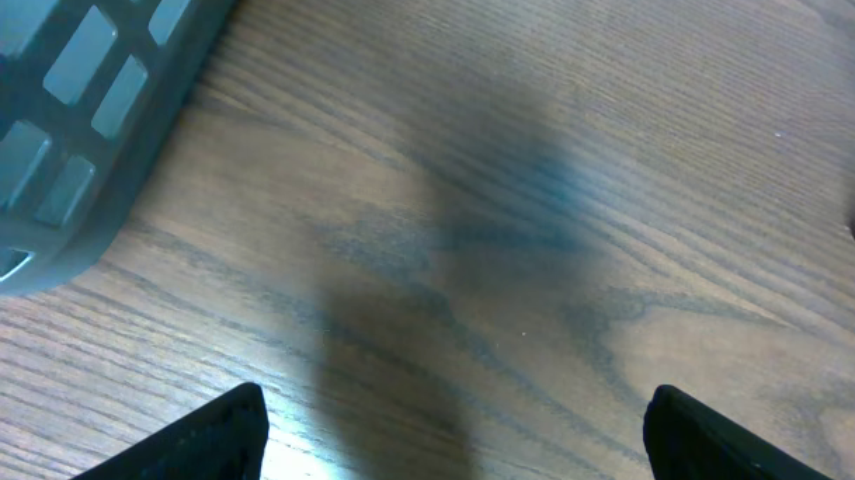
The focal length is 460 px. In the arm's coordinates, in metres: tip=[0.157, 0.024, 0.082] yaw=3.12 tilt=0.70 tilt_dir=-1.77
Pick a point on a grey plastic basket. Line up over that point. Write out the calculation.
Grey plastic basket: at (101, 52)
Going straight down, the gripper lands at: (415, 384)
Gap right in the picture ≈ -0.099 m
Gap up in the picture ≈ 0.097 m
Picture right, in the arm's axes = (cos(yaw), sin(yaw)) = (cos(3.12), sin(3.12)) = (-1.000, 0.022)
Picture up, in the arm's axes = (-sin(yaw), cos(yaw)) = (-0.022, -1.000)
Move = gap right · picture right + gap up · picture up = -0.099 · (-1.000, 0.022) + 0.097 · (-0.022, -1.000) = (0.097, -0.099) m
New position = tip + move = (0.157, 0.024) + (0.097, -0.099) = (0.254, -0.075) m
Length of the move = √(0.097² + (-0.099)²) = 0.139 m
Lined up before moving (within 0.02 m)? 0.139 ≥ 0.02, so no
